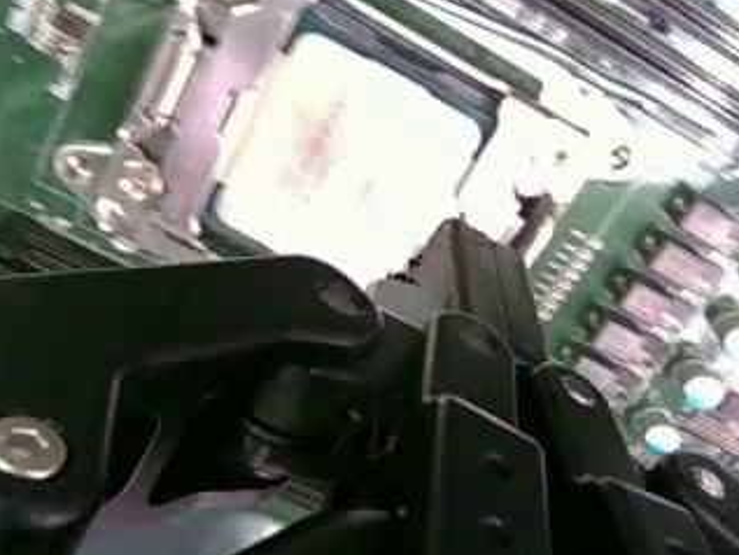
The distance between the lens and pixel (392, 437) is four inches.
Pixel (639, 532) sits four inches from the camera.
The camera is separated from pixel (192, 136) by seven inches.
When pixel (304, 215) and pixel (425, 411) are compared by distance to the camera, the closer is pixel (425, 411).
